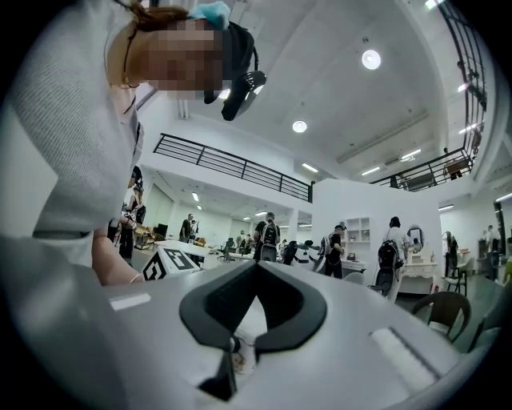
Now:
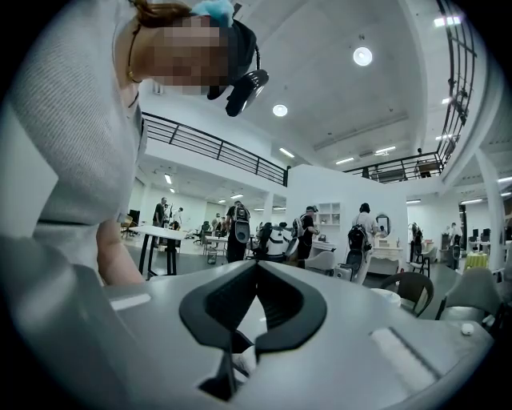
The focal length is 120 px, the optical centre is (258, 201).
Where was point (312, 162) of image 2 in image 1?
[337, 176]
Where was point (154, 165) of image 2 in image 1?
[183, 184]
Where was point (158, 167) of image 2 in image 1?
[186, 186]
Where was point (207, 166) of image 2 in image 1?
[232, 185]
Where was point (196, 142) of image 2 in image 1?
[221, 162]
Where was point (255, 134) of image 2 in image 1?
[277, 152]
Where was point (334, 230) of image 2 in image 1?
[363, 247]
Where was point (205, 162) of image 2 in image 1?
[230, 181]
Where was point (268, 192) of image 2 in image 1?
[292, 209]
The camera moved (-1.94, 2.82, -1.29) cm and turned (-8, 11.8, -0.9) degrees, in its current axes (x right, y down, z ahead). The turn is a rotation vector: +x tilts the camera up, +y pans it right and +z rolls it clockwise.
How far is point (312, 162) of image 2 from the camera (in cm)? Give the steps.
Same point in image 1: (337, 176)
Lens distortion: too large to triangulate
Estimated depth: about 664.8 cm
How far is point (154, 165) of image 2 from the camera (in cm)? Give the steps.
Same point in image 1: (183, 184)
Lens distortion: too large to triangulate
Estimated depth: about 327.6 cm
